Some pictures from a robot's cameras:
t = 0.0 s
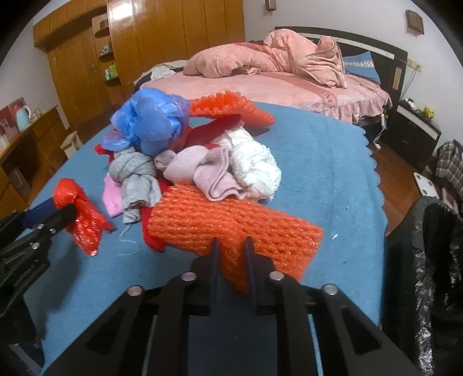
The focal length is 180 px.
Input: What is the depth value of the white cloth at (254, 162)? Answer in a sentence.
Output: The white cloth at (254, 162) has a depth from the camera of 138 millimetres.
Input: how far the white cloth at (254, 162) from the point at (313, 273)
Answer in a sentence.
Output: Going straight from the white cloth at (254, 162) to the point at (313, 273) covers 98 millimetres.
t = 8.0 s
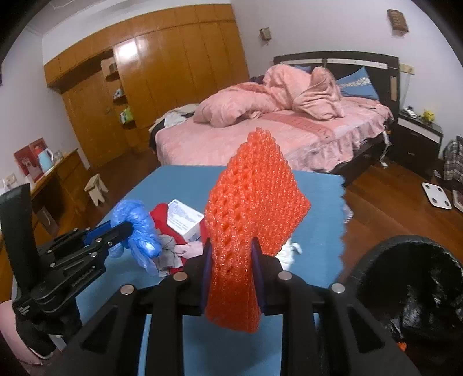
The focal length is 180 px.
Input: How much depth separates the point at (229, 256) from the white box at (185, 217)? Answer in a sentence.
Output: The range offset of the white box at (185, 217) beyond the point at (229, 256) is 214 millimetres.
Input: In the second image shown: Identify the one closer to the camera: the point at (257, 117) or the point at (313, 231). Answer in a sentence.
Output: Of the point at (257, 117) and the point at (313, 231), the shallower in depth is the point at (313, 231).
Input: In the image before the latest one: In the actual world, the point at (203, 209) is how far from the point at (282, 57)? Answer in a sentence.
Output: The 3D distance between the point at (203, 209) and the point at (282, 57) comes to 1202 millimetres.
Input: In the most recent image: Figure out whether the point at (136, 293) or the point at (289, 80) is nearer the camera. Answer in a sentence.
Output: Comparing the point at (289, 80) and the point at (136, 293), the smaller distance from the camera belongs to the point at (136, 293).
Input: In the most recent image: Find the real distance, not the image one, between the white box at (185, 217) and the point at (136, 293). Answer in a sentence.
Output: Going straight from the white box at (185, 217) to the point at (136, 293) covers 257 millimetres.
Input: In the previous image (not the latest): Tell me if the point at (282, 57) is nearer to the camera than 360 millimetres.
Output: No
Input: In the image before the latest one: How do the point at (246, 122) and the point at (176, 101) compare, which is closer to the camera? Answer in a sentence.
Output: Between the point at (246, 122) and the point at (176, 101), the one closer to the camera is the point at (176, 101).
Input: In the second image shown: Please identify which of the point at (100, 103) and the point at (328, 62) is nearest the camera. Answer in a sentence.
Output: Checking the point at (100, 103) against the point at (328, 62), the one with less depth is the point at (328, 62).
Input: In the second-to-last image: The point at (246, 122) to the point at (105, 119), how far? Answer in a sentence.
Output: A string stretched from the point at (246, 122) to the point at (105, 119) would measure 3064 millimetres.
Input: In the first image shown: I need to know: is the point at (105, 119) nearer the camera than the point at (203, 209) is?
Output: No
